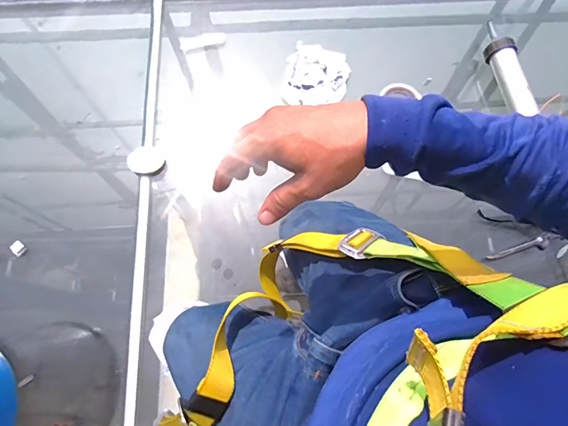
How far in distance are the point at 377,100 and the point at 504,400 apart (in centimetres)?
22.2

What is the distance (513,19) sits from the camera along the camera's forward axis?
85.97 inches

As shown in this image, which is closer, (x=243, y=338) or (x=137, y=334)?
(x=243, y=338)

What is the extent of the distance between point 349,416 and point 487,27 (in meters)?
2.544

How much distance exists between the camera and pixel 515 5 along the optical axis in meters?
2.184

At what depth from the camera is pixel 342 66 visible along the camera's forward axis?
928mm

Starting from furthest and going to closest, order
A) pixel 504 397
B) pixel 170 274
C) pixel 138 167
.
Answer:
1. pixel 170 274
2. pixel 138 167
3. pixel 504 397

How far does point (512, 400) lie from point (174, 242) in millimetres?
1032

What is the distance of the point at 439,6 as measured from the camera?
2417mm

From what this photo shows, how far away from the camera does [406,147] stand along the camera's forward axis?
287mm

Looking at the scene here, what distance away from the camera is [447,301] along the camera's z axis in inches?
16.83

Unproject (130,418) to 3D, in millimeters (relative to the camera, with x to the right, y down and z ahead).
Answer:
(-270, 362, 716)

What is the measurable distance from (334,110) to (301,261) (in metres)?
0.369

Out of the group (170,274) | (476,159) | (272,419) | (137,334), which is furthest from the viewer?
(170,274)

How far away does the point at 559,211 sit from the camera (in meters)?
0.313

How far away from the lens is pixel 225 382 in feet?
1.701

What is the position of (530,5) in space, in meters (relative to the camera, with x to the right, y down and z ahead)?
(1.367, -1.154, 2.170)

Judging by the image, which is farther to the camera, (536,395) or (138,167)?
(138,167)

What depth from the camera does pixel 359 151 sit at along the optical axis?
11.55 inches

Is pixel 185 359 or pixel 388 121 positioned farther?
pixel 185 359

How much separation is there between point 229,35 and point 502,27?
157.9cm

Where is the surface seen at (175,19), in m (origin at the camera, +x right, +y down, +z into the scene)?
(-0.597, -1.064, 2.190)
